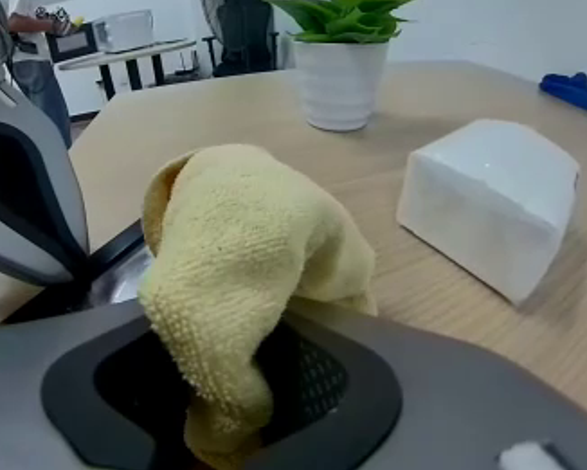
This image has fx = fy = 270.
The image puts the cloth at (231, 247) at a depth of 7.1 cm.
From the cloth at (231, 247) to pixel (83, 303) it is 11.0 cm.
Out of pixel (287, 40) and pixel (388, 193), closest to the camera is pixel (388, 193).
Of pixel (121, 144) and pixel (288, 265), the lower depth value goes to pixel (288, 265).
Pixel (238, 58) has a depth from the camera of 193.3 cm.
